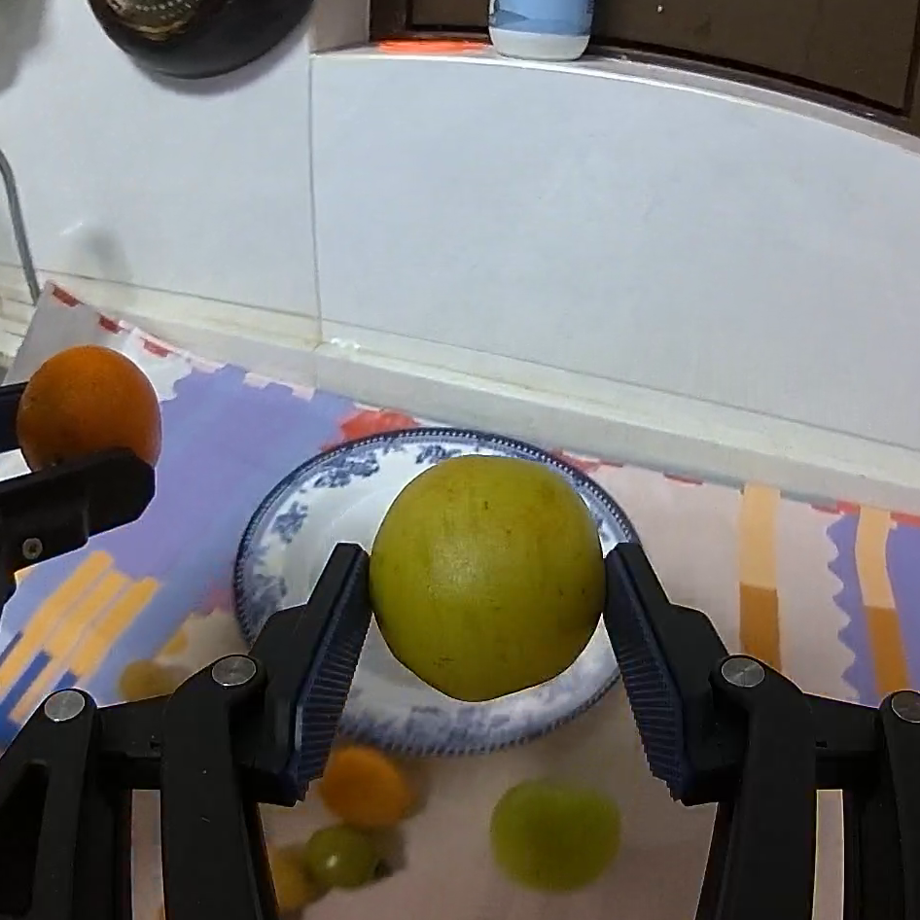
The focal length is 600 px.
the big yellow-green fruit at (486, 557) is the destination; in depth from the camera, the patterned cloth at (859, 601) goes closer
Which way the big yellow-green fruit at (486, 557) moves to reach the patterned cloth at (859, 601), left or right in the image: right.
